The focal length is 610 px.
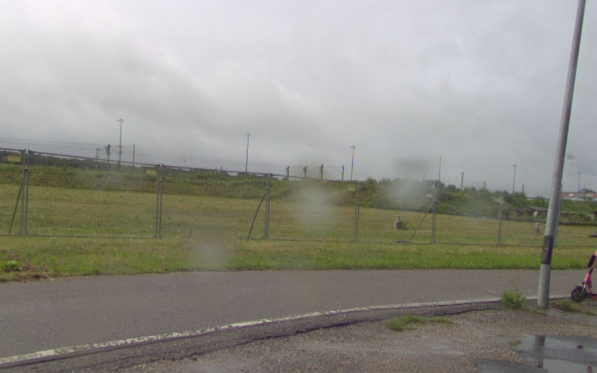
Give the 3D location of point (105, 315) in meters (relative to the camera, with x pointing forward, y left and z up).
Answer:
(6.02, 1.98, -1.27)

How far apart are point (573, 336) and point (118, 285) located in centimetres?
573

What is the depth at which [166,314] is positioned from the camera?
21.1ft

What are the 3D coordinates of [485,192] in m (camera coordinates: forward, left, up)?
(23.44, -6.77, -0.25)

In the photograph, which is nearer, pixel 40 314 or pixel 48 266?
pixel 40 314

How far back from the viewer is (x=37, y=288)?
22.8 feet

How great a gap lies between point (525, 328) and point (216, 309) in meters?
4.01

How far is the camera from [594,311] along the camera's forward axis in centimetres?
1005

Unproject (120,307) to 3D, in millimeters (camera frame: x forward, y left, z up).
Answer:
(6440, 1937, -1271)

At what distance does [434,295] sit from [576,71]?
4185 mm

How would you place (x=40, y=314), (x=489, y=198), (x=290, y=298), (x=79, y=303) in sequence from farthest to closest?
(x=489, y=198) → (x=290, y=298) → (x=79, y=303) → (x=40, y=314)

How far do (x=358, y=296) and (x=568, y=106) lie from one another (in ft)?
15.4

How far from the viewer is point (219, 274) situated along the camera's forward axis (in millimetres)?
9333

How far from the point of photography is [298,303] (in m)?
7.75

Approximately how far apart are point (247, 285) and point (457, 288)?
3905mm

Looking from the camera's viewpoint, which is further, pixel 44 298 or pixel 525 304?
pixel 525 304

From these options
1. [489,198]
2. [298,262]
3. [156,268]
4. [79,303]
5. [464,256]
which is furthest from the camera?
[489,198]

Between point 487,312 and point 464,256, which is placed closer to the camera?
point 487,312

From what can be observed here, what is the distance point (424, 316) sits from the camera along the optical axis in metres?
8.15

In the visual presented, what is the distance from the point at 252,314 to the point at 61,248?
4.76 m

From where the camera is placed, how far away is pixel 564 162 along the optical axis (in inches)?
406

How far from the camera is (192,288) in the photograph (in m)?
7.83

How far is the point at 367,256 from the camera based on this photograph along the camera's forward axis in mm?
13718
